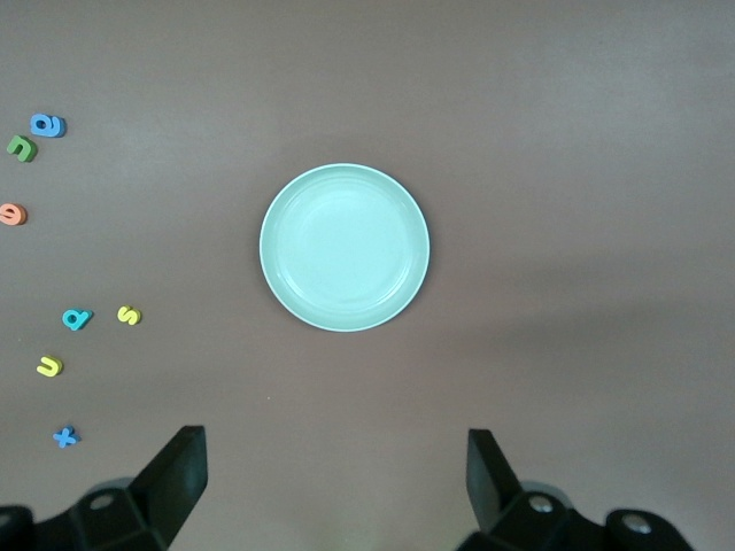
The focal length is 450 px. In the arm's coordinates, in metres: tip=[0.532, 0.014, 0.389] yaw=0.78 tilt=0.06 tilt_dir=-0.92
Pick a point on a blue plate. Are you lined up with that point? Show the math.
Blue plate: pixel (342, 234)
Going straight down, the gripper lands at: (360, 271)
Error right in the picture ≈ -0.021 m
Error up in the picture ≈ 0.046 m
Picture right, in the arm's axes = (cos(yaw), sin(yaw)) = (cos(0.78), sin(0.78)) = (0.711, 0.703)
Picture up, in the arm's axes = (-sin(yaw), cos(yaw)) = (-0.703, 0.711)
Move = error right × picture right + error up × picture up = -0.021 × (0.711, 0.703) + 0.046 × (-0.703, 0.711) = (-0.047, 0.018) m
Target = tip + move = (0.532, 0.014) + (-0.047, 0.018) = (0.485, 0.032) m
Length of the move = √((-0.047)² + 0.018²) = 0.050 m
Lined up (within 0.02 m)? 0.050 ≥ 0.02, so no
